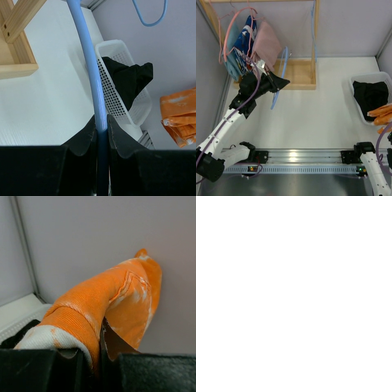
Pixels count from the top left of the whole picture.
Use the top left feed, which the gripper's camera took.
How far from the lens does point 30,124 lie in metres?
0.417

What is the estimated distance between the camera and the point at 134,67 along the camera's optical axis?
563mm

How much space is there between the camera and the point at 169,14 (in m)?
0.682

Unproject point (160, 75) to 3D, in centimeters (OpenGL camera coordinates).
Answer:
(29.8, 10.9, -76.6)

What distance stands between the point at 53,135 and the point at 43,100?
0.345 ft

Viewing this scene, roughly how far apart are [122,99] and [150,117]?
341 millimetres

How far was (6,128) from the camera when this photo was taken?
1.226 feet

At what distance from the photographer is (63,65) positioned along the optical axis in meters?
0.568

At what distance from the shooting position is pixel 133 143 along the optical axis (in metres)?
0.083

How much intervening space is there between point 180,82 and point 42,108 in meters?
0.600

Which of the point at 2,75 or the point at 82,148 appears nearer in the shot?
the point at 82,148

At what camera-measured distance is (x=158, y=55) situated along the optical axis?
749 millimetres

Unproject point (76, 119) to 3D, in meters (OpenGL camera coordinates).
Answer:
(-0.069, -0.071, -0.536)

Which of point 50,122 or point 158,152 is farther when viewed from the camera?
point 50,122

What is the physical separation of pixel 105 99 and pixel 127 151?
0.578 m

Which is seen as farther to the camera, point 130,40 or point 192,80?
point 130,40

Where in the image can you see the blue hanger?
[90,68]

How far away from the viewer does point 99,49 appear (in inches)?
24.42
